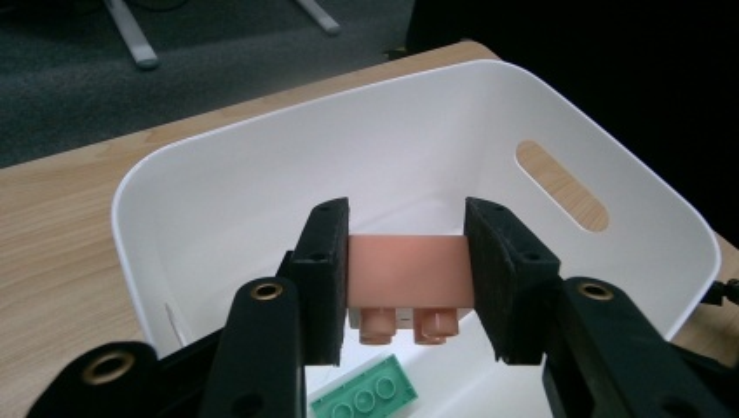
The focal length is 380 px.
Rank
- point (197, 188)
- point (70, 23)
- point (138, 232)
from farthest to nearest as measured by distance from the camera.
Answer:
point (70, 23) → point (197, 188) → point (138, 232)

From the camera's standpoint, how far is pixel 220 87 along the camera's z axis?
1306 mm

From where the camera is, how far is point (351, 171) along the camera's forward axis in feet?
0.86

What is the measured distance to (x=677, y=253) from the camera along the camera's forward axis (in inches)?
8.31

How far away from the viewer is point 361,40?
1.66 metres

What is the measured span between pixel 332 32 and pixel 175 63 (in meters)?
0.65

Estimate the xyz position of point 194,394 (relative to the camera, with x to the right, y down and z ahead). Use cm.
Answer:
(-2.8, 3.0, 6.1)

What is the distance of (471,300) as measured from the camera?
9.3cm

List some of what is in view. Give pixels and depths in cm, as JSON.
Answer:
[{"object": "pale pink brick", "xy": [405, 277], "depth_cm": 9.5}, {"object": "green brick", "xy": [365, 394], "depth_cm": 24.5}, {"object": "white bin", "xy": [612, 185], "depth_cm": 23.8}]

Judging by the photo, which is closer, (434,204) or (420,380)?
(420,380)

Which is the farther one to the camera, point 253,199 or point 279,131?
point 253,199

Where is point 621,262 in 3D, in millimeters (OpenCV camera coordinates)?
(166, 35, 246)

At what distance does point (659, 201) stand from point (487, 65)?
0.13 meters

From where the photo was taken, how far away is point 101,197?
11.90 inches

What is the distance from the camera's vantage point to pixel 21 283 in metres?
0.26

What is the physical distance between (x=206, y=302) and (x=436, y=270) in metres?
0.21

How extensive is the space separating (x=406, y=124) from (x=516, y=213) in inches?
4.77

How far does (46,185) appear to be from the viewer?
29.8cm
